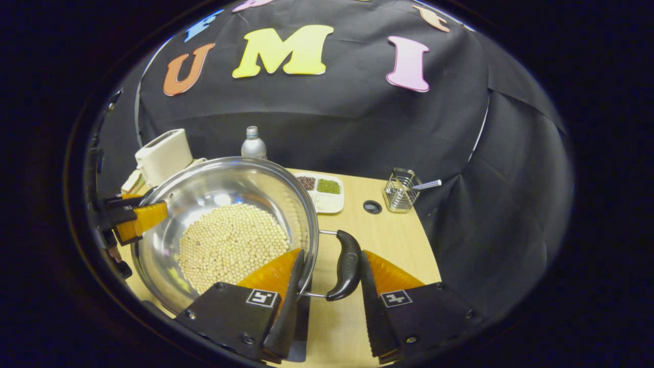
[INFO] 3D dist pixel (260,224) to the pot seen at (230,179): 9 centimeters.
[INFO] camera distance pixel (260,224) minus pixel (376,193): -28 centimeters.
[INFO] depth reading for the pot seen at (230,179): 22 centimeters.
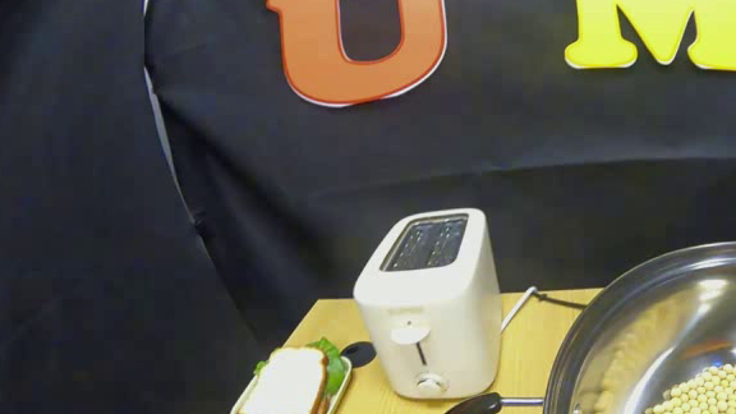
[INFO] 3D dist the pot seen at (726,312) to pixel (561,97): 46 centimeters.
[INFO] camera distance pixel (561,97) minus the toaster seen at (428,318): 19 centimeters.
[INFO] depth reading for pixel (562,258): 59 centimeters.
